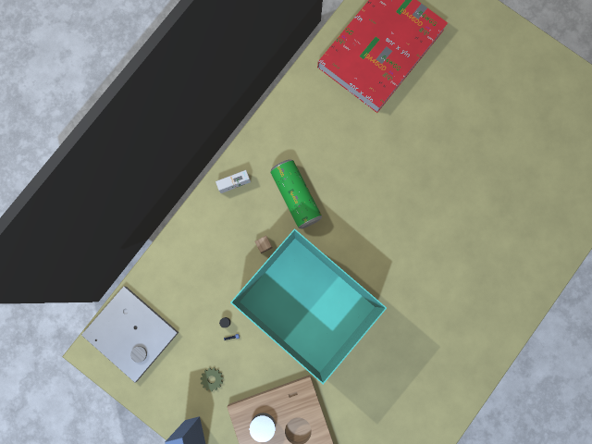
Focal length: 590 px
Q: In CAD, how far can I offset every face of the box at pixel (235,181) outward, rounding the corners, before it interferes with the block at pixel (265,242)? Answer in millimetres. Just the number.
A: 117
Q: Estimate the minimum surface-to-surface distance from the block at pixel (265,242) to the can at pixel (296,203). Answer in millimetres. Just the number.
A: 63
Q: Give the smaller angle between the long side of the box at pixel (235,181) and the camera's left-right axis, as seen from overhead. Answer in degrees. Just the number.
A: 21
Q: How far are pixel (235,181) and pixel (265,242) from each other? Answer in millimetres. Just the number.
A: 135
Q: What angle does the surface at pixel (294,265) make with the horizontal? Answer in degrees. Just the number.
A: 0
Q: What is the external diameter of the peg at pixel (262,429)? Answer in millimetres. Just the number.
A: 48
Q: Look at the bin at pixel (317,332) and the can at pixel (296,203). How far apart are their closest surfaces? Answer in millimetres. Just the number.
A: 17
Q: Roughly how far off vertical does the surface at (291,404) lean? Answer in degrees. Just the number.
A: 90
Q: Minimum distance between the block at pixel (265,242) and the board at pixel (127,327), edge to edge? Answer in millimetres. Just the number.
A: 225
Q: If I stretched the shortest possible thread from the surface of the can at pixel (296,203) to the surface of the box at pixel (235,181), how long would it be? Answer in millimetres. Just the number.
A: 44
